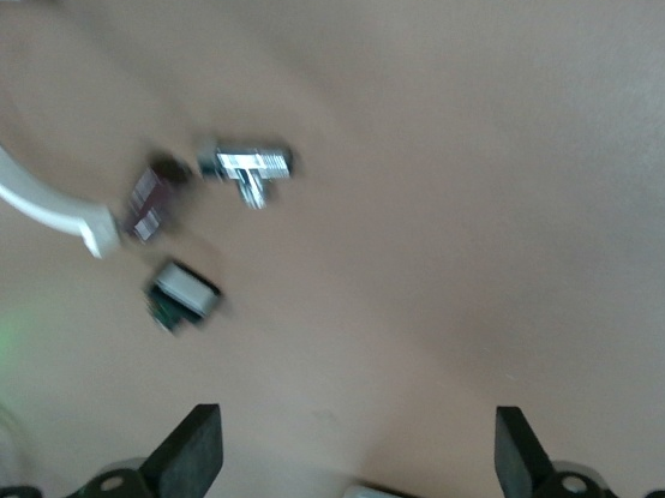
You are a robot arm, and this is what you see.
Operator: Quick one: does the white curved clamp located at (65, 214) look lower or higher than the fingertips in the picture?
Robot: higher
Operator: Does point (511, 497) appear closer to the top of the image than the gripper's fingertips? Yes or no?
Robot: no
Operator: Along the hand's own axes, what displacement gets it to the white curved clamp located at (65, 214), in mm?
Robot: left 224; up 77; forward 177
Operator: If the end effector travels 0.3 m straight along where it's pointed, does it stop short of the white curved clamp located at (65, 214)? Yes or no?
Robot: no
